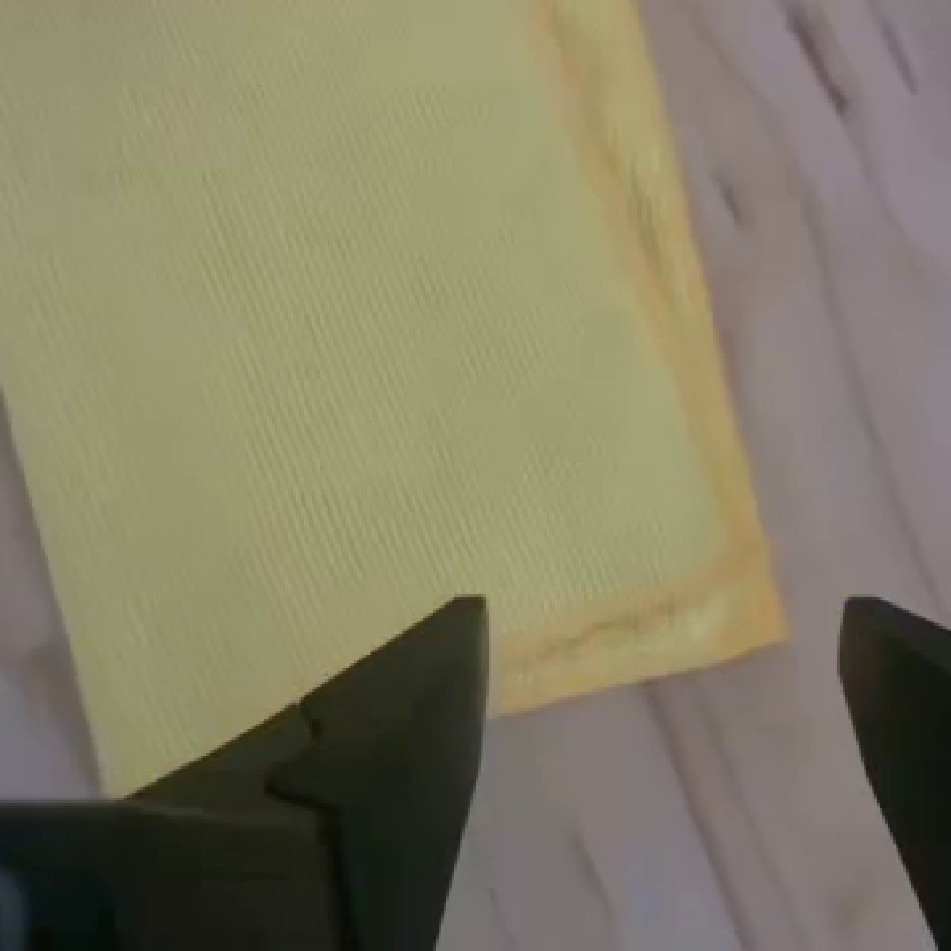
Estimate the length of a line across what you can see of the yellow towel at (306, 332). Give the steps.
Physical span ≈ 15.7 cm
Endpoints: (6, 402), (690, 244)
Span in pixels = sqrt((690 - 6)^2 + (402 - 244)^2) = 702 px
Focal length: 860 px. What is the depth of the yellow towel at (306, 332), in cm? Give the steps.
Depth = focal length * physical span / span in pixels = 860 * 15.7 / 702 = 19.2 cm
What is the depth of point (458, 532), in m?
0.191
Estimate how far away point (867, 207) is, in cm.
20.8
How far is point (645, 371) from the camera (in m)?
0.199
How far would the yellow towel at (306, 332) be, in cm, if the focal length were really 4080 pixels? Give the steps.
Depth = focal length * physical span / span in pixels = 4080 * 15.7 / 702 = 91.2 cm
